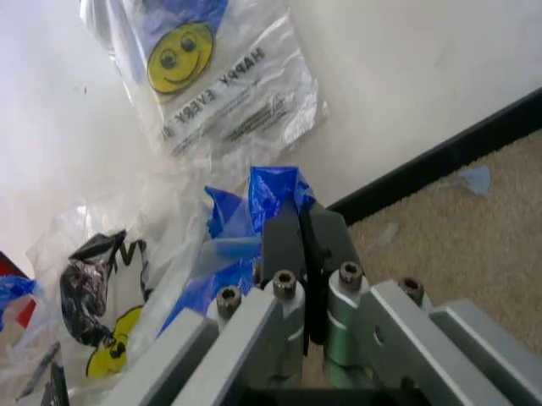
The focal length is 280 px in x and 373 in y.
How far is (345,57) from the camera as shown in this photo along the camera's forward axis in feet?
1.421

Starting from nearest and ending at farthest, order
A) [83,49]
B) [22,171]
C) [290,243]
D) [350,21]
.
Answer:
[290,243]
[350,21]
[83,49]
[22,171]

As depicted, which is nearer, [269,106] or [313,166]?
[269,106]

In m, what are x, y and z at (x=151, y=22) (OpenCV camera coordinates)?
(-0.169, -0.196, 0.388)

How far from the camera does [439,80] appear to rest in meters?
0.429

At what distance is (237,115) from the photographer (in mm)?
427

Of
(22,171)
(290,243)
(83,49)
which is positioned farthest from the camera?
(22,171)

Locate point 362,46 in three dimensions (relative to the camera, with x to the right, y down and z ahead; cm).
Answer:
(14.4, -18.5, 42.4)

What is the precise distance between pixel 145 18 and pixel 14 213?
59.6 cm

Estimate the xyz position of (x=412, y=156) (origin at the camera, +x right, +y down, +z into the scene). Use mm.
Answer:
(254, -64, 487)

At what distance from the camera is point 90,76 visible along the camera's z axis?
1.668 feet

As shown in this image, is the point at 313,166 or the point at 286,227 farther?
the point at 313,166

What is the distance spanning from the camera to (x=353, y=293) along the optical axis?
0.281 feet

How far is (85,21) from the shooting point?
18.30 inches

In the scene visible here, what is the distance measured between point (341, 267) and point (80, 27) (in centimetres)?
57.7

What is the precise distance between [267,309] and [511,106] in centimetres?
53.7

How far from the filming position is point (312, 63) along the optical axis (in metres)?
0.437

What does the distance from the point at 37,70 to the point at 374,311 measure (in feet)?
2.241

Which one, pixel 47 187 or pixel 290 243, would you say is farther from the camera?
pixel 47 187

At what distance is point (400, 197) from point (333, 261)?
47.4 centimetres

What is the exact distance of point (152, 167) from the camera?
573 mm

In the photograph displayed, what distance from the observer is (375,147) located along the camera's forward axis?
0.489 m
